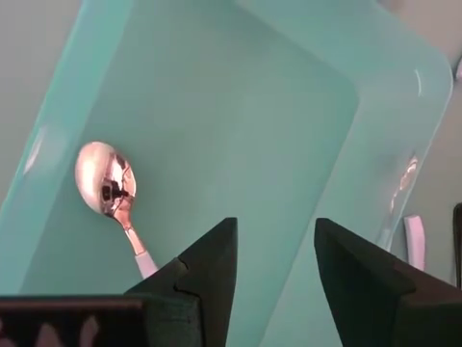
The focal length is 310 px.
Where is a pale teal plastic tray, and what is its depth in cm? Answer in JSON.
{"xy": [226, 87], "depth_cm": 19.7}
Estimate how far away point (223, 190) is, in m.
0.208
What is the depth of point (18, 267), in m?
0.171
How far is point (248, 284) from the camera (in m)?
0.228
